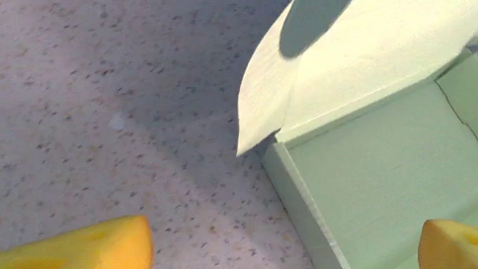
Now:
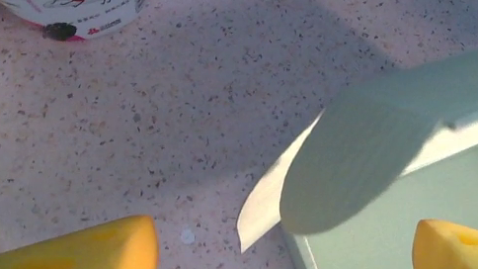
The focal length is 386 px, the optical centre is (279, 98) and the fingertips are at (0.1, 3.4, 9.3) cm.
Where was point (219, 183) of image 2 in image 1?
[162, 87]
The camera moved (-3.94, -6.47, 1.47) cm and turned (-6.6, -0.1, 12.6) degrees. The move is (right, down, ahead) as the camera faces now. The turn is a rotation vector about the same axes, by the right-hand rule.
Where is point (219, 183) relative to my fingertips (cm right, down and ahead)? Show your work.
In image 1: (162, 87)
Lens distortion: small
Without the rotation = (162, 87) rotated by (6.6, 0.1, -12.6) degrees = (158, 69)
Shift in y = 69 - 183 = -114 px
Pixels from centre = 69 - 98 = -29 px
Depth = (focal length × move down - pixels from centre × move ahead) / shift = (386 × (-6.47) - (-29) × 1.47) / (-114) = (-2497.42 - (-42.63)) / (-114) = -2454.79 / (-114) = 21.5 cm
Right of the camera = (x - centre x) × depth / focal length = (219 - 279) × 21.5 / 386 = -3.3 cm
Down from the camera = (y - centre y) × depth / focal length = (183 - 98) × 21.5 / 386 = 4.7 cm
Offset = (right, down, depth) - fingertips = (-3.3, 4.7, 21.5) - (0.1, 3.4, 9.3) = (-3.4, 1.3, 12.2) cm
Between the fingers? no
